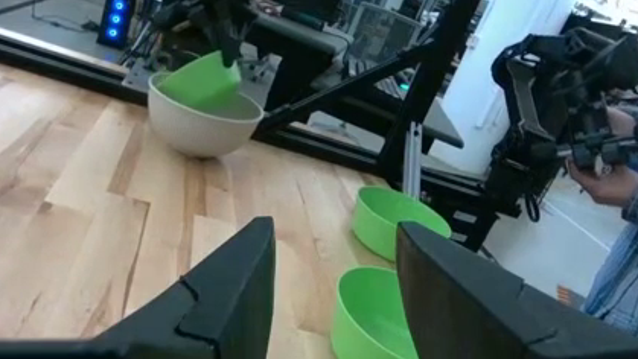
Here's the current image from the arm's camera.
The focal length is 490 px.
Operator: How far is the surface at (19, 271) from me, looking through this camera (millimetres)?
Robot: Roughly 334 millimetres
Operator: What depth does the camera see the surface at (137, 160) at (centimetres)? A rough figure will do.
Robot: Roughly 56 centimetres
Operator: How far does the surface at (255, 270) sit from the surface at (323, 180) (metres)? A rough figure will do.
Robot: Roughly 0.66 metres
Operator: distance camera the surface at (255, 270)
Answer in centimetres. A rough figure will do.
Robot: Roughly 8 centimetres
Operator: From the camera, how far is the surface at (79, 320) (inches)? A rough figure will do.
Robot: Roughly 13 inches
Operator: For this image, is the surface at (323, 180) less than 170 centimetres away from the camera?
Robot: Yes
